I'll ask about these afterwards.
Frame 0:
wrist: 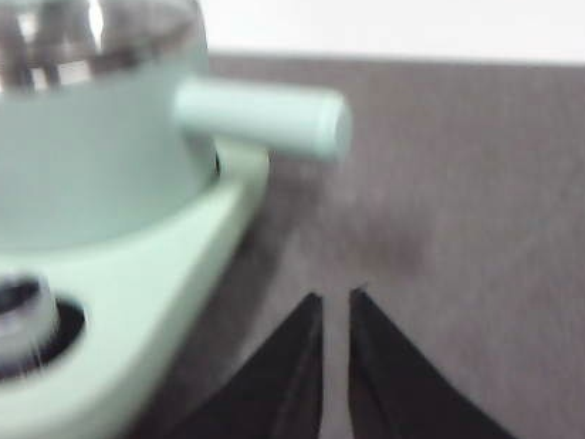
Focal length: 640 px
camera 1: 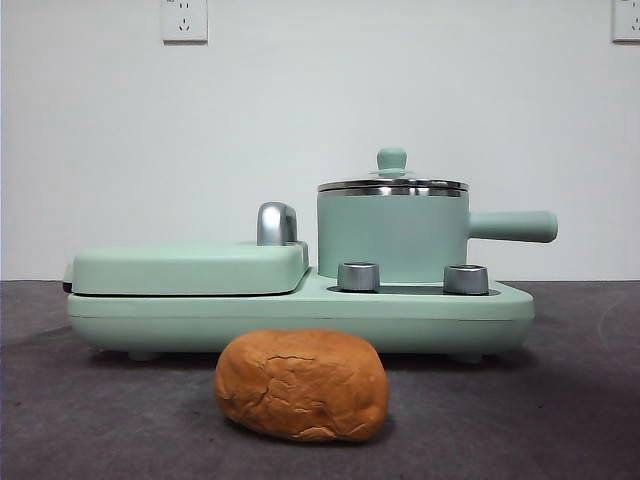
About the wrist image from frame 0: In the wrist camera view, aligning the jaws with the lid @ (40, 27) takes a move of 0.138 m left and 0.021 m up.
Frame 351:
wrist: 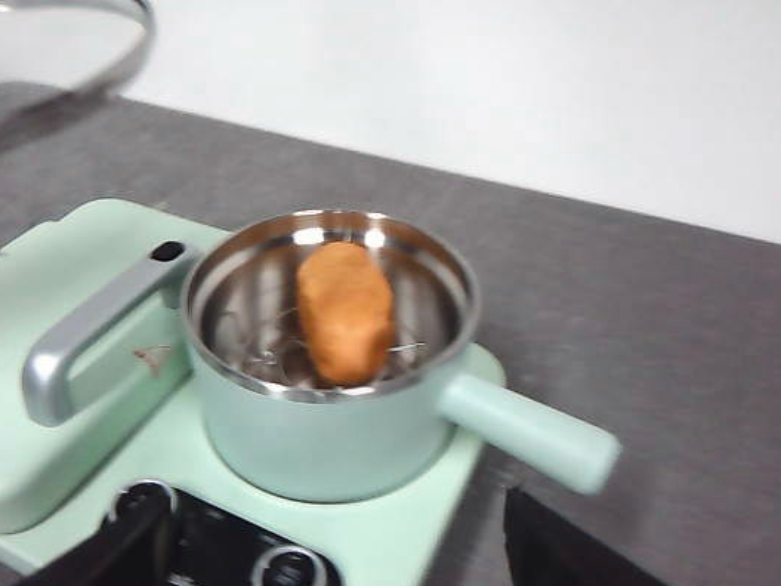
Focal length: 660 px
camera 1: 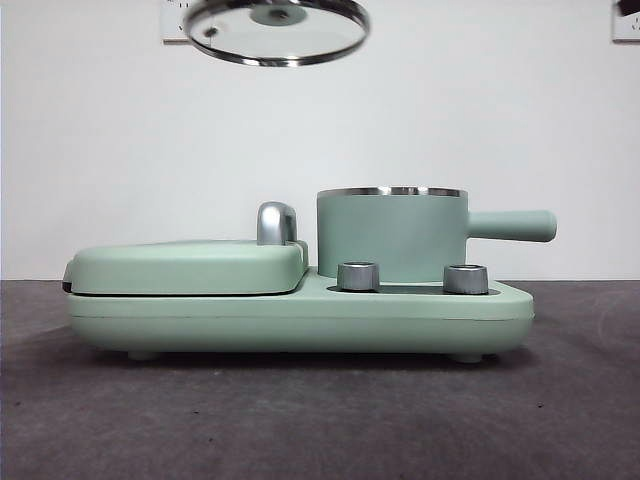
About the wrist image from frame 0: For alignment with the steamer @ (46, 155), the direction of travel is left.
